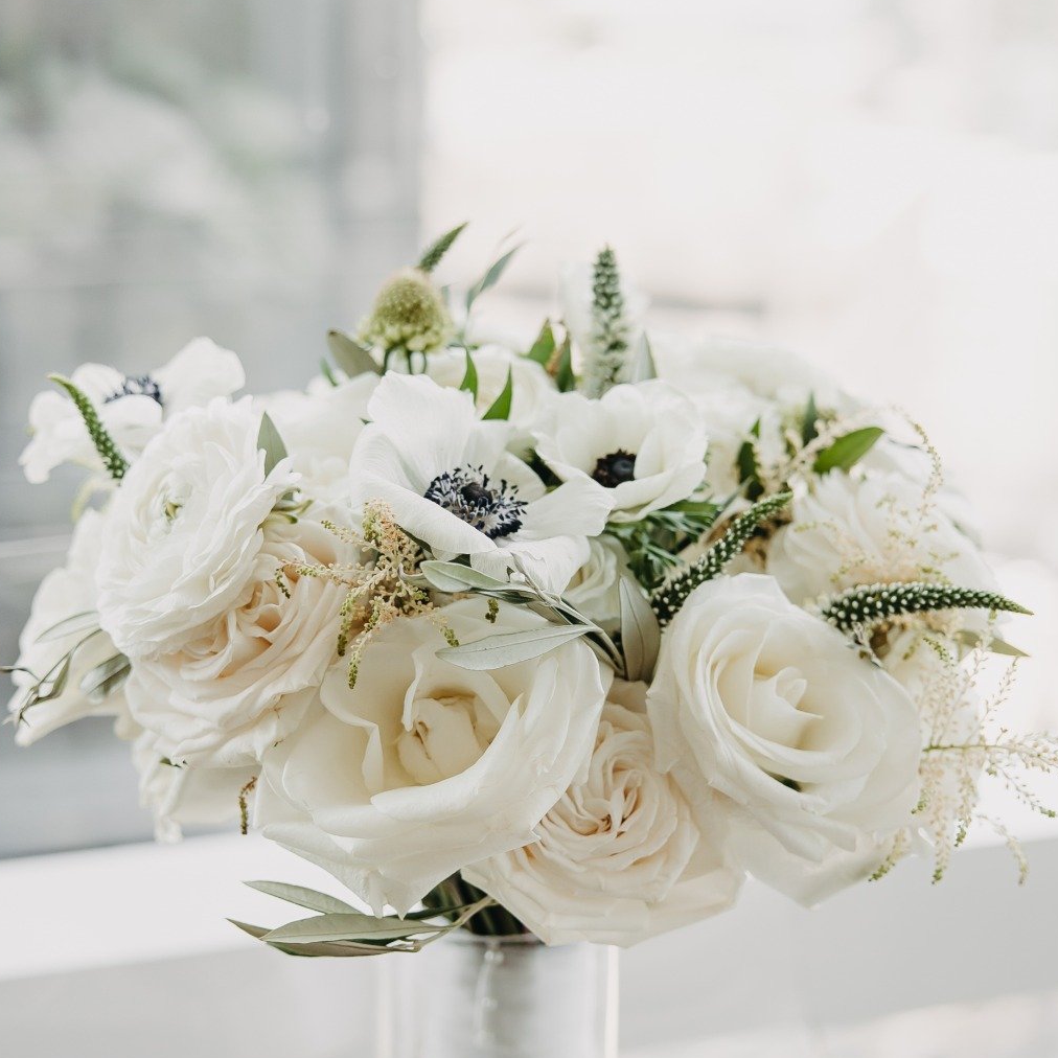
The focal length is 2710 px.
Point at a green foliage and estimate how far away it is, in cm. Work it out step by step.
Location: (910, 604)
Opposite edges: (823, 610), (1022, 604)
Size in pixels = √((1022 − 823)² + (610 − 604)²) = 199 px
Physical size ≈ 5.4 cm
Distance = focal length × physical size ÷ size in pixels = 2710 × 5.4 ÷ 199 = 73.5 cm
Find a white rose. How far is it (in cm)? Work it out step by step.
Location: (429, 757)
Opposite edges: (278, 840), (597, 663)
Size in pixels = √((597 − 278)² + (840 − 663)²) = 365 px
Physical size ≈ 9.7 cm
Distance = focal length × physical size ÷ size in pixels = 2710 × 9.7 ÷ 365 = 72.0 cm
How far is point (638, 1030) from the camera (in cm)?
109.6
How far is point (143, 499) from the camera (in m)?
0.744
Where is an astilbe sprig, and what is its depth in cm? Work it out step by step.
Location: (373, 583)
Opposite edges: (353, 687), (372, 501)
Size in pixels = √((372 − 353)² + (687 − 501)²) = 187 px
Physical size ≈ 4.9 cm
Distance = focal length × physical size ÷ size in pixels = 2710 × 4.9 ÷ 187 = 71.0 cm
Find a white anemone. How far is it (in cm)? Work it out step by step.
Location: (469, 486)
Opposite edges: (368, 418), (584, 561)
Size in pixels = √((584 − 368)² + (561 − 418)²) = 259 px
Physical size ≈ 6.9 cm
Distance = focal length × physical size ÷ size in pixels = 2710 × 6.9 ÷ 259 = 72.2 cm
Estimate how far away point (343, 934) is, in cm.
72.0
